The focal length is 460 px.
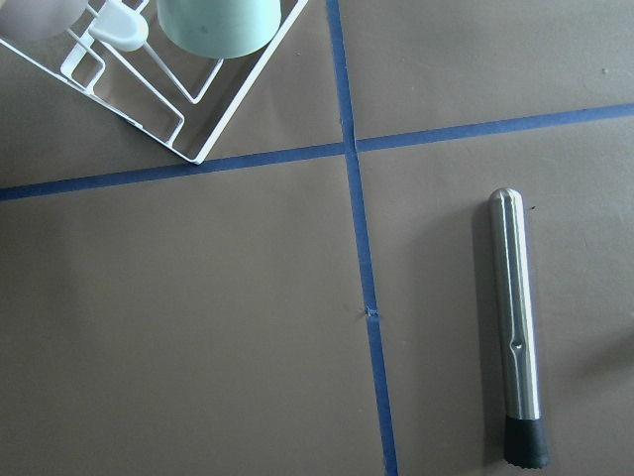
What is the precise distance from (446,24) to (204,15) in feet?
0.67

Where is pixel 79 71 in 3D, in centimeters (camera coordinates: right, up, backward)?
(-18.9, 13.4, -36.6)

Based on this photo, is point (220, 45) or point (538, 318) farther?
point (538, 318)

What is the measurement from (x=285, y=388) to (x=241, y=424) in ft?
0.15

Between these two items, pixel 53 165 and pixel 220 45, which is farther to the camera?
pixel 53 165

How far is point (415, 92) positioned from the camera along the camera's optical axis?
36.4 centimetres

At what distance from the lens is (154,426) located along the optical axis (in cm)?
36.8

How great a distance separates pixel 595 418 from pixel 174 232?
0.36 meters

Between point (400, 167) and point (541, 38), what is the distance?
0.15 m

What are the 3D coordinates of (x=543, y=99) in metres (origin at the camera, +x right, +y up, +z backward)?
(0.178, 0.111, -0.362)

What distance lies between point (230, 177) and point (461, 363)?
0.23 meters

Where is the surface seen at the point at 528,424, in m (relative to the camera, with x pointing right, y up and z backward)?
(0.157, -0.137, -0.341)

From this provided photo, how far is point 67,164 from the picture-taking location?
371mm

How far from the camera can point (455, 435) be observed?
363 millimetres

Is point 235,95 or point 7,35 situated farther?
point 235,95

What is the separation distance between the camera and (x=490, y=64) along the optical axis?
1.190 feet

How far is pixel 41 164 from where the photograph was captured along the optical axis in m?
0.37

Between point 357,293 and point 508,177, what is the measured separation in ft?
0.49

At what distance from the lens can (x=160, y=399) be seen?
0.37m

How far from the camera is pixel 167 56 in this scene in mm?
365

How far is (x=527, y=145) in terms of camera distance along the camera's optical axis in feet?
1.19
